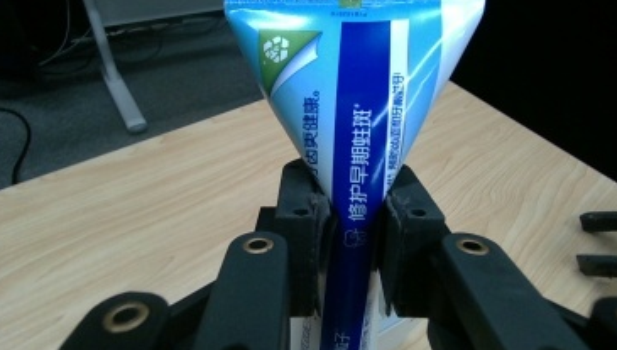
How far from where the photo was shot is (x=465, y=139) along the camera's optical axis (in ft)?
1.720

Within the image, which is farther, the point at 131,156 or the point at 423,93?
the point at 131,156

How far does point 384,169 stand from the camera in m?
0.085

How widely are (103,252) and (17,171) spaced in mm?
1144

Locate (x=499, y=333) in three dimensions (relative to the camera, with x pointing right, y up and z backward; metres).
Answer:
(0.026, -0.022, -0.051)

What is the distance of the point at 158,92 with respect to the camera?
1562mm

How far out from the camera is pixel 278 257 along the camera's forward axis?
0.068m

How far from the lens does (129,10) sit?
1425 mm

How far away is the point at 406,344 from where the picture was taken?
0.323 meters

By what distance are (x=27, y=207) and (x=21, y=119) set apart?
129.0 cm

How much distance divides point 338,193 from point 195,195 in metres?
0.350

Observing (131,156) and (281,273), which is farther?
(131,156)

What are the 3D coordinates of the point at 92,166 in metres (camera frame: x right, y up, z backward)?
(-0.251, 0.010, -0.423)

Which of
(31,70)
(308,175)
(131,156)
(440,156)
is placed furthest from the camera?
(31,70)

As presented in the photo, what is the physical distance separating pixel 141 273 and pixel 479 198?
384 mm

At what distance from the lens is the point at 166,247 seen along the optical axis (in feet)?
1.189

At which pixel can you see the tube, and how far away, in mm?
[355,98], 80 mm

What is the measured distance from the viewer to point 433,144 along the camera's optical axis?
51.0 cm
